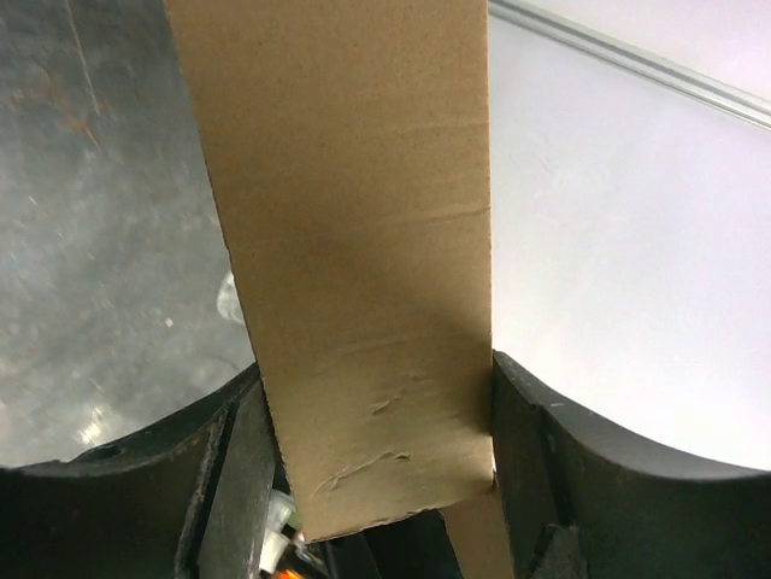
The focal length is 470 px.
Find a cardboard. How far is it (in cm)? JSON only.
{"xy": [341, 111], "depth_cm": 9.6}
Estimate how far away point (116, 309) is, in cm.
34.9
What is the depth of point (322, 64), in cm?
9.1
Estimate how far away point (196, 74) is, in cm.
8.7
